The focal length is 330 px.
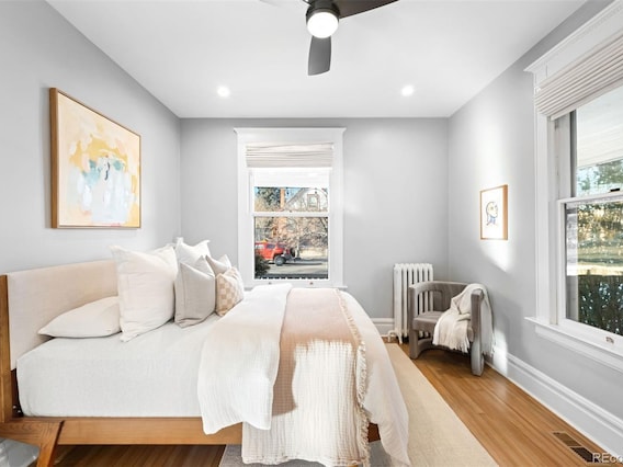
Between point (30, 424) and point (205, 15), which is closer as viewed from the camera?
point (30, 424)

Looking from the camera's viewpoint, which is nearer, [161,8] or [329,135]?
[161,8]

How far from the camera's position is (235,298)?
236 cm

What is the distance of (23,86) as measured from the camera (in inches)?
71.6

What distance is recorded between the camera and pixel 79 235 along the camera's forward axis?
7.38ft

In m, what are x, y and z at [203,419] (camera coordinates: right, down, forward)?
(-0.52, 0.89, 1.59)

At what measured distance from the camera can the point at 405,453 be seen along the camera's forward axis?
158cm

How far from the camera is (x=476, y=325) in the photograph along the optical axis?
2.88 meters

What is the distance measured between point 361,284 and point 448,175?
169 centimetres

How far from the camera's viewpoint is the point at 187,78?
2.95 metres

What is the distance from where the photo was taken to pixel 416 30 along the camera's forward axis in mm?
2256

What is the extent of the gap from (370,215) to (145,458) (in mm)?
3089

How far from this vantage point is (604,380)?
1914mm

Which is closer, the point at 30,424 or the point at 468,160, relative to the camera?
the point at 30,424

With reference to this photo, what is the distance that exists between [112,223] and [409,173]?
3159 millimetres

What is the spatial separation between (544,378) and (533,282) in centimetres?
69

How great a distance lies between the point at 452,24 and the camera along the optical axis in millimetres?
2202

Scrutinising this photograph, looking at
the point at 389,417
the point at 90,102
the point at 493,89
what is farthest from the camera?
the point at 493,89

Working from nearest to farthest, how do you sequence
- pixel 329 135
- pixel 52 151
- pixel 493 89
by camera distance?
pixel 52 151, pixel 493 89, pixel 329 135

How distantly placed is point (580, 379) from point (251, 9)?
10.1 ft

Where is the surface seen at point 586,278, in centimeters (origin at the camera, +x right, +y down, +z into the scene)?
(181, 30, 218)

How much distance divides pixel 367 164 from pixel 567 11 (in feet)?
7.24

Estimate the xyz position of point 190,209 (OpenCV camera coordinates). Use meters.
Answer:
(-1.46, -0.28, 4.01)
